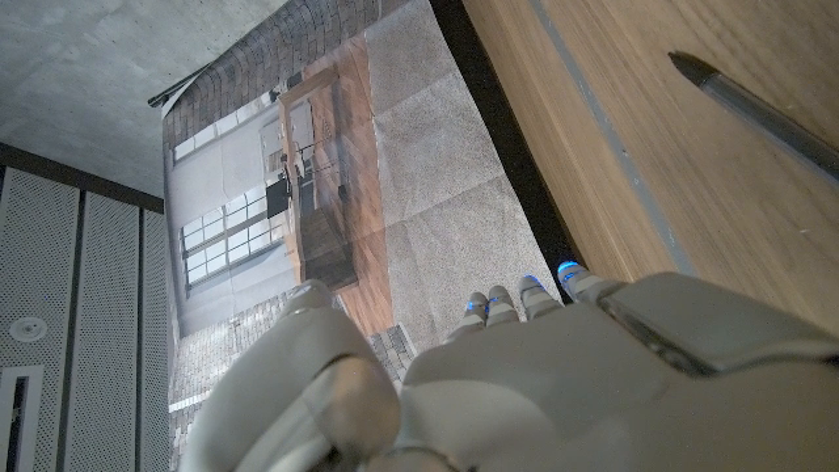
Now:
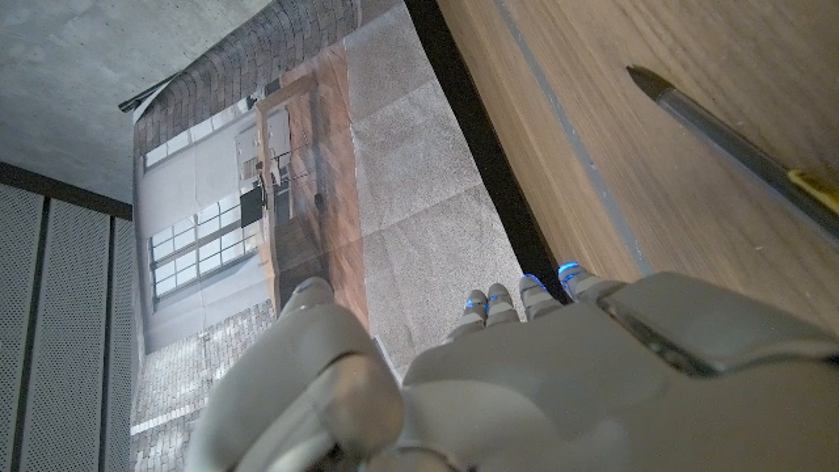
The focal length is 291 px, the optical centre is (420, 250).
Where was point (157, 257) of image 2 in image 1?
[188, 247]
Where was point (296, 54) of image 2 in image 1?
[318, 47]
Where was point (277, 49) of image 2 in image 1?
[299, 42]
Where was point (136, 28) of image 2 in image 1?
[164, 25]
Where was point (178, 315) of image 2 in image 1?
[210, 301]
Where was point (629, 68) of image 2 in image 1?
[671, 54]
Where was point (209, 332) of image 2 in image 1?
[239, 317]
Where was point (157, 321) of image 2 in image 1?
[191, 307]
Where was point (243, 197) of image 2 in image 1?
[268, 189]
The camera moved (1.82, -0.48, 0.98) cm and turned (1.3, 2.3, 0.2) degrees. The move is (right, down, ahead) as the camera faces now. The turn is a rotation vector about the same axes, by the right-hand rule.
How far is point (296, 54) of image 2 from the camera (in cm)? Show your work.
In image 1: (318, 47)
Lens distortion: small, but non-square pixels can throw off triangulation
Depth by eye ≈ 71.3 cm
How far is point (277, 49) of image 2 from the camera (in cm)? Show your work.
In image 1: (299, 42)
Lens distortion: small, but non-square pixels can throw off triangulation
Depth by eye ≈ 74.4 cm
